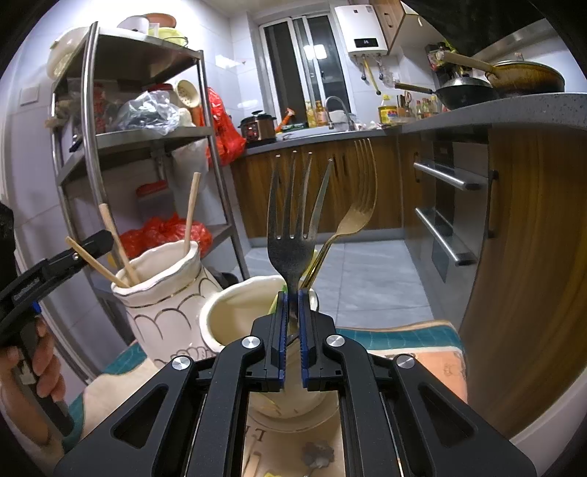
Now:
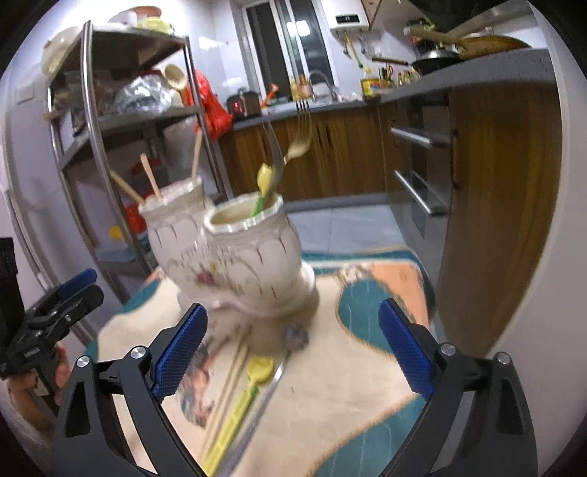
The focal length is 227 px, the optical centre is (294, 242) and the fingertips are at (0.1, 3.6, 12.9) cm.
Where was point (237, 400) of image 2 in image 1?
out of view
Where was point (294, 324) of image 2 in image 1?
[317, 442]
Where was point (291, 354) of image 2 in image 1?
[314, 471]
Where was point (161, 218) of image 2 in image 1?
[140, 304]
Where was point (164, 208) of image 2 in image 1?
[142, 294]
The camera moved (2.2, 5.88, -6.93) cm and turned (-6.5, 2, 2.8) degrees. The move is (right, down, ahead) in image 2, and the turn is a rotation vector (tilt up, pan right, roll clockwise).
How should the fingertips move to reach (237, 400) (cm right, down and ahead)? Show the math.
Same point in image 1: out of view, so can't triangulate
Estimated depth: about 15.8 cm
Right of the camera: about -4.9 cm
Down from the camera: about 13.8 cm
From the fingertips = (right, down, depth) - fingertips = (-4.9, 13.8, 15.8) - (0.1, 3.6, 12.9) = (-5.0, 10.2, 2.9) cm
Between the fingers? no
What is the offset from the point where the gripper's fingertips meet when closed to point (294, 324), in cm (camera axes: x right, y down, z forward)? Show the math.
Same point in image 1: (317, 442)
Lens distortion: too large to triangulate
Estimated depth: about 21.5 cm
Right of the camera: about 0.0 cm
Down from the camera: about 8.2 cm
From the fingertips = (right, down, depth) - fingertips = (0.0, 8.2, 21.5) - (0.1, 3.6, 12.9) = (-0.1, 4.6, 8.6) cm
Between the fingers? no
